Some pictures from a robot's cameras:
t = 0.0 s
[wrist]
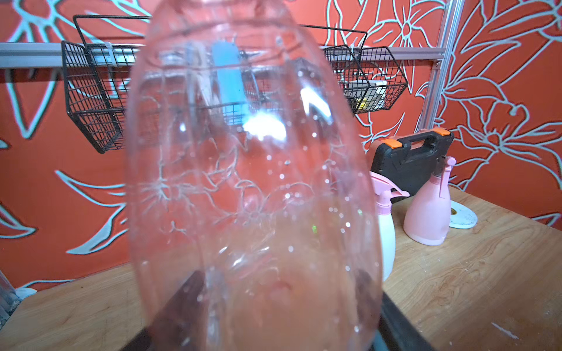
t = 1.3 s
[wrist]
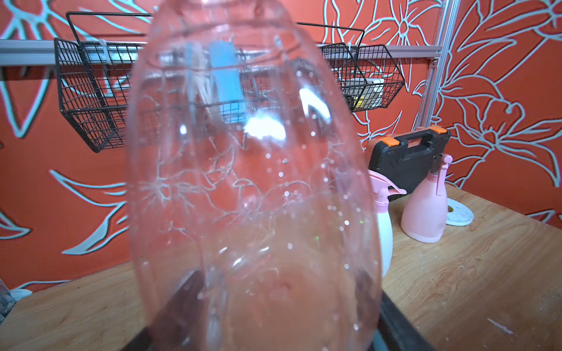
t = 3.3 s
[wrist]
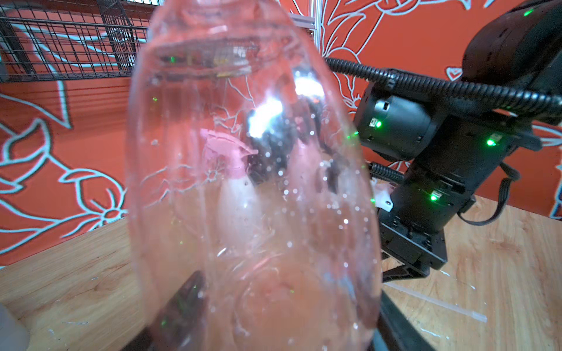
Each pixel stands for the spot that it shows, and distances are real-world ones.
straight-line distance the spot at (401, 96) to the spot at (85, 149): 51cm
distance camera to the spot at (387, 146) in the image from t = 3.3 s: 16cm
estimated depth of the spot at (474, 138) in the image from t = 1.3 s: 64cm
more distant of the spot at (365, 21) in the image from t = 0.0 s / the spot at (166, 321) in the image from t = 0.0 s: The spot at (365, 21) in the image from t = 0.0 s
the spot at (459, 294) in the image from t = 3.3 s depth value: 28cm
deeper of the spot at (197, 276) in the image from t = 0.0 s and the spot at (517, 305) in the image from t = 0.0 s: The spot at (517, 305) in the image from t = 0.0 s
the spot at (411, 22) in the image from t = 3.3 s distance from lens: 53cm
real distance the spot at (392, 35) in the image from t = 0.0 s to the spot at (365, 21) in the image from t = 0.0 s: 11cm
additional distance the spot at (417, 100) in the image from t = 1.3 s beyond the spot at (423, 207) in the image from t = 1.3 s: 30cm
